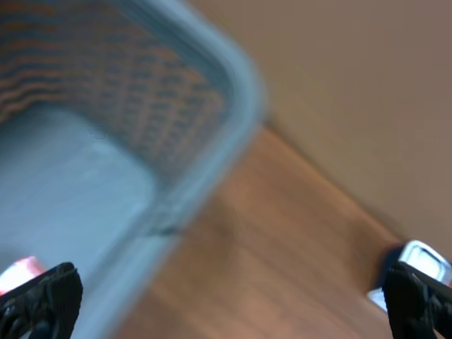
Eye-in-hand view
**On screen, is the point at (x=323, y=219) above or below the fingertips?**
above

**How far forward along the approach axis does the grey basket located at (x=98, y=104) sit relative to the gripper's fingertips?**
33.7 centimeters

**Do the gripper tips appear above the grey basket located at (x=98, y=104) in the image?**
no

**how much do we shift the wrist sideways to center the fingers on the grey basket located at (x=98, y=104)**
left: 18.3 centimeters

